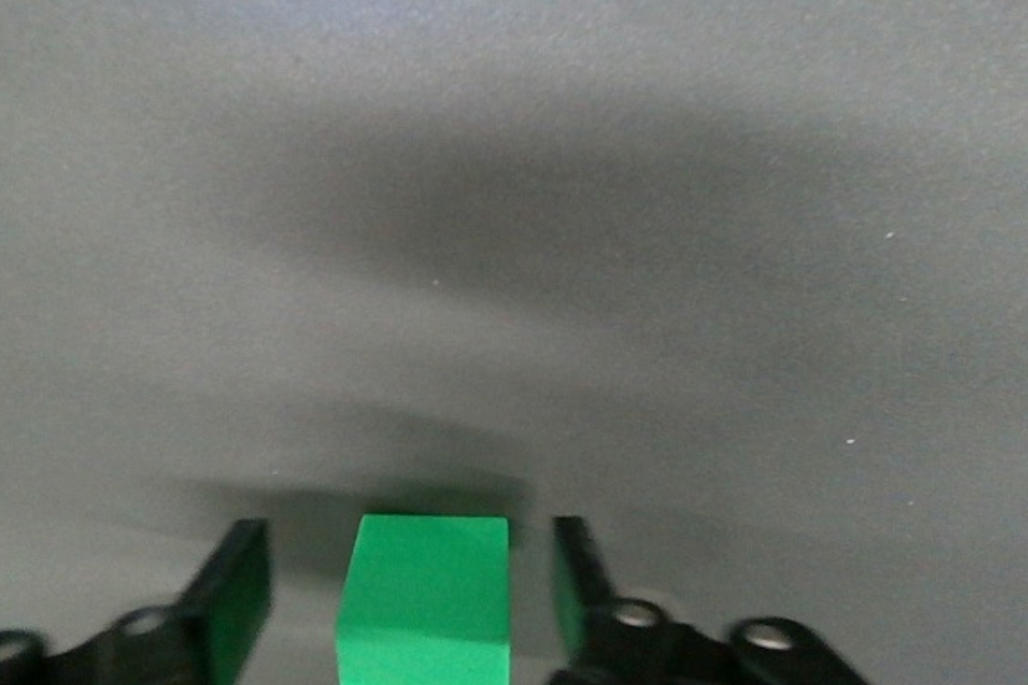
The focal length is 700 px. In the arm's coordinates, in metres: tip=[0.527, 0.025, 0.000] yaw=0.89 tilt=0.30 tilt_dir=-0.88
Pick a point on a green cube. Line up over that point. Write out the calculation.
Green cube: at (428, 624)
Going straight down, the gripper lands at: (412, 580)
Gap right in the image ~ 0.006 m
Gap up in the image ~ 0.014 m, ignoring height (the point only appears below the landing spot because of the viewpoint)
Image right, in the arm's axes = (cos(yaw), sin(yaw)) = (cos(0.89), sin(0.89)) = (0.629, 0.777)
Image up, in the arm's axes = (-sin(yaw), cos(yaw)) = (-0.777, 0.629)
Move = gap right * image right + gap up * image up = 0.006 * (0.629, 0.777) + 0.014 * (-0.777, 0.629) = (-0.007, 0.013) m
New position = tip + move = (0.527, 0.025) + (-0.007, 0.013) = (0.520, 0.038) m
Distance to move = sqrt((-0.007)**2 + 0.013**2) = 0.015 m
Lined up before moving (within 0.02 m)? 0.015 < 0.02, so yes
